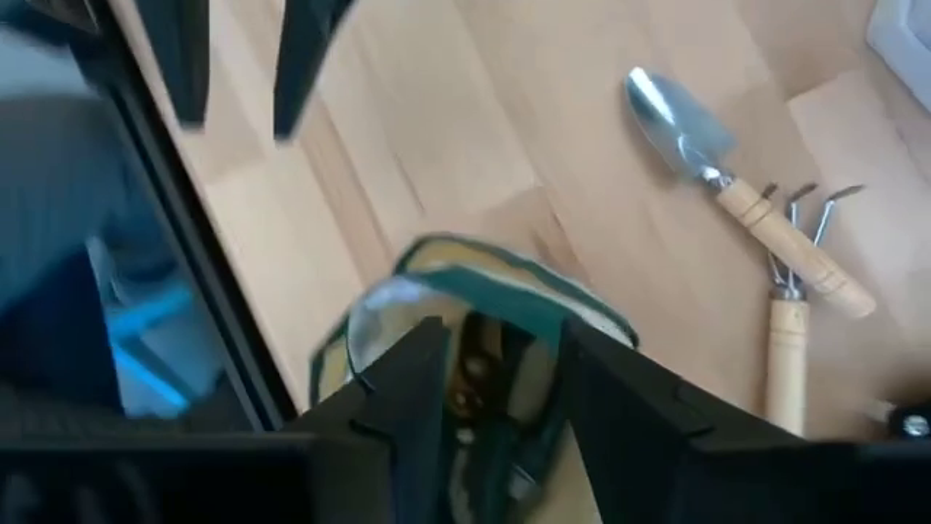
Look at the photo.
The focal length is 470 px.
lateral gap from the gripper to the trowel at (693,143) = 0.116 metres to the right
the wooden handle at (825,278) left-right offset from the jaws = 0.173 metres to the right
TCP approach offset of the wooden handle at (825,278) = 0.123 metres
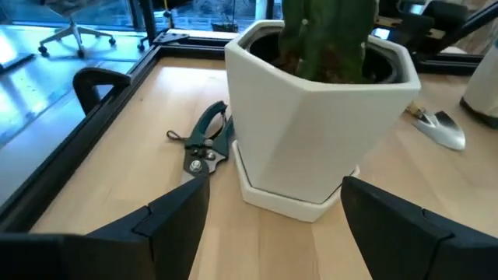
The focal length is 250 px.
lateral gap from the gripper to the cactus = 0.040 metres to the right
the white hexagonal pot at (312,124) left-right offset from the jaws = 0.028 metres to the right
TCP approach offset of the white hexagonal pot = 0.057 metres
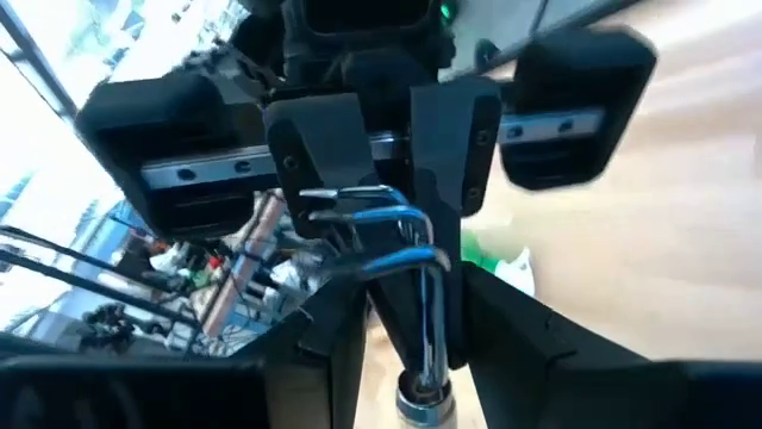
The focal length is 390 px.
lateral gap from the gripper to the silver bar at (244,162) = 0.059 metres to the left
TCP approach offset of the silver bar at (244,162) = 0.041 metres
